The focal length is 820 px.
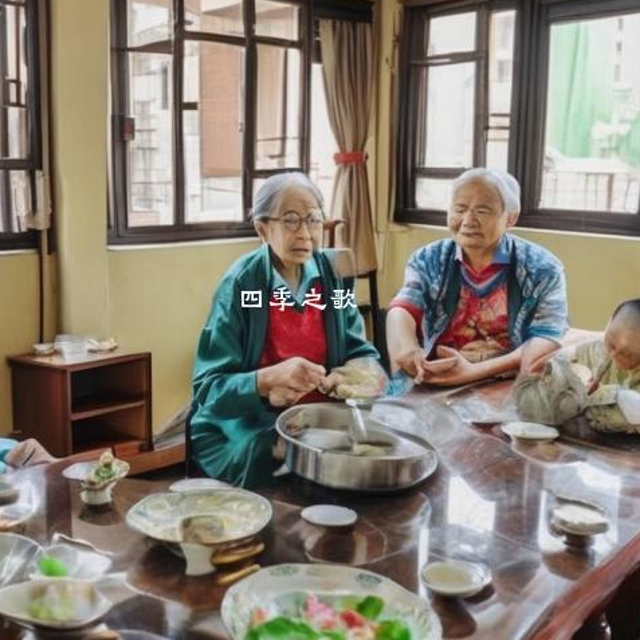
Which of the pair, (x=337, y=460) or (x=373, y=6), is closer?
(x=337, y=460)

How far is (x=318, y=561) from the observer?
133cm

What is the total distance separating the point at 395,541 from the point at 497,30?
3.89 meters

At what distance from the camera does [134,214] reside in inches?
161

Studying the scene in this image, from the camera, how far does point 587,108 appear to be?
4.37 metres

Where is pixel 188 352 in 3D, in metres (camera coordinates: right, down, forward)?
(-0.70, 0.17, 4.32)

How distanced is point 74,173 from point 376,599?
2.98 metres

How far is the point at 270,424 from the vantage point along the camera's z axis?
6.74 ft

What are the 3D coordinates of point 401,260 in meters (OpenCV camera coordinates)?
(0.51, -0.37, 5.13)

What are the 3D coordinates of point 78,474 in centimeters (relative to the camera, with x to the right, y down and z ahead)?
(-49, 32, 165)

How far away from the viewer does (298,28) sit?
4.68 metres

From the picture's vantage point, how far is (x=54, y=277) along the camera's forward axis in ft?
12.2

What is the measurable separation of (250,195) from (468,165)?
4.30 feet

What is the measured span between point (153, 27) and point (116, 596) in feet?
11.1

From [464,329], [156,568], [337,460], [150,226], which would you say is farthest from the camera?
[150,226]

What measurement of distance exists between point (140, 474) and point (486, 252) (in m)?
2.11

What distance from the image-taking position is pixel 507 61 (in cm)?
461

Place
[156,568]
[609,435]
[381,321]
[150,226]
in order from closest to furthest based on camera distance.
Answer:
[156,568] < [609,435] < [150,226] < [381,321]

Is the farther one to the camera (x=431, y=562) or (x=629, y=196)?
(x=629, y=196)

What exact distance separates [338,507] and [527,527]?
340 mm

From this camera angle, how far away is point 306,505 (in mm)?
1565

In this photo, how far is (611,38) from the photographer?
424 cm

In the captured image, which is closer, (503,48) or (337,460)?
(337,460)
